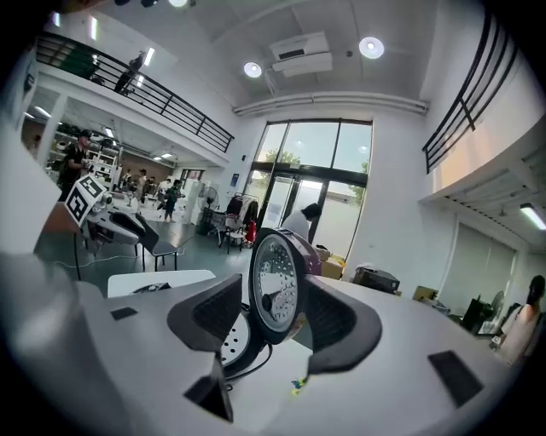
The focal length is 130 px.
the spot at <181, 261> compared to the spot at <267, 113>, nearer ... the spot at <181, 261>
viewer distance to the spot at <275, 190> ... 382 centimeters
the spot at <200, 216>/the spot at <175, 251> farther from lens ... the spot at <200, 216>
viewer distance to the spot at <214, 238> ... 380 centimeters
